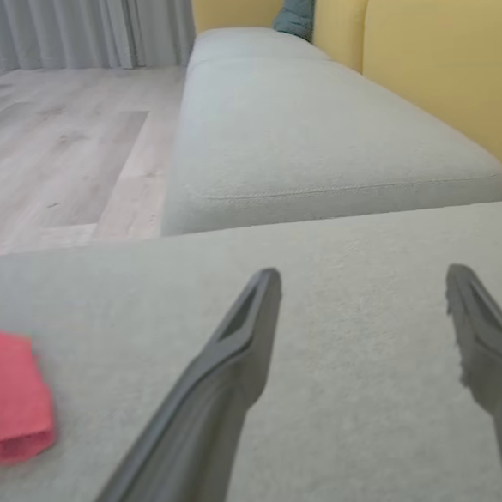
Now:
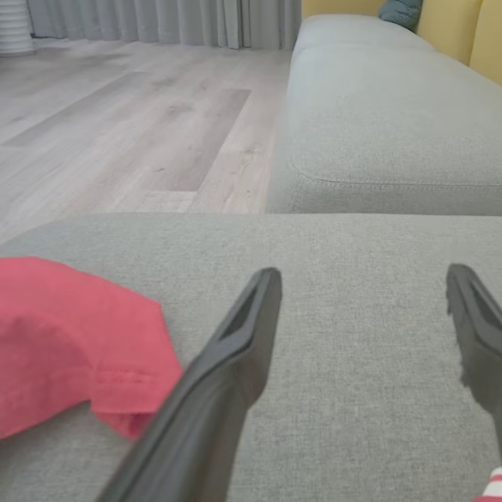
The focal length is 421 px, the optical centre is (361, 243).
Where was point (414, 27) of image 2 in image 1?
[309, 37]
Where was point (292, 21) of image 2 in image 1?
[187, 36]
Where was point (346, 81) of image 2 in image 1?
[235, 97]
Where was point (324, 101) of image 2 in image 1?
[213, 120]
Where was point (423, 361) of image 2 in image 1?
[282, 352]
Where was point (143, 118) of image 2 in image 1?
[32, 152]
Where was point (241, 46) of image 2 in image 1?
[135, 66]
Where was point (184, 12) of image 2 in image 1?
[68, 34]
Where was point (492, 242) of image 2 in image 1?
[359, 238]
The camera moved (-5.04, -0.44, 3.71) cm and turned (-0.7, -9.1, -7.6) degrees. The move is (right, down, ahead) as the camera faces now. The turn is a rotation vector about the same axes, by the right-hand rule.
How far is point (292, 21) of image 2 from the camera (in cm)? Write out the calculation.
In image 1: (187, 36)
Lens distortion: small
With the camera's turn undone = (187, 36) rotated by (0.7, 9.1, 7.6) degrees = (288, 23)
Shift in x = 288 - 292 = -4 px, too small to triangulate
Depth by eye ≈ 334.5 cm
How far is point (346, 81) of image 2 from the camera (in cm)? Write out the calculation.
In image 1: (235, 97)
Lens distortion: small
With the camera's turn undone = (235, 97) rotated by (0.7, 9.1, 7.6) degrees = (324, 85)
Shift in x = 324 - 346 = -22 px
Pixels from centre = 324 - 361 = -37 px
Depth = (focal length × move right - pixels from centre × move ahead) / shift = (421 × (-5.04) - (-37) × 3.71) / (-22) = (-2121.84 - (-137.27)) / (-22) = -1984.57 / (-22) = 90.2 cm
